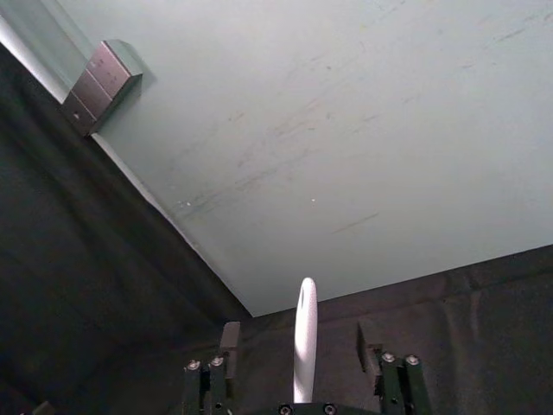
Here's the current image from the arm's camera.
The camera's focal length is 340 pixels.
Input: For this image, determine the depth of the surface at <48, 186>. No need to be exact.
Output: Looks like 33 inches.
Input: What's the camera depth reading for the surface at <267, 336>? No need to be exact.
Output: Somewhere near 19 inches.
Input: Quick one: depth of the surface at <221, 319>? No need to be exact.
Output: Approximately 39 inches.
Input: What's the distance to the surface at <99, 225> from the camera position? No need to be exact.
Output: I'd estimate 35 inches.
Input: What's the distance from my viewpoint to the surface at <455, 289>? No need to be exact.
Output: The surface at <455, 289> sits about 13 inches away.
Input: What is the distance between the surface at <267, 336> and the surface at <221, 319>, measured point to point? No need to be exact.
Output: About 22 inches apart.
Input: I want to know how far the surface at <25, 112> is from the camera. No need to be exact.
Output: 32 inches, roughly.
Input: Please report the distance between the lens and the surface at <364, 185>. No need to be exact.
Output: Close to 27 inches.
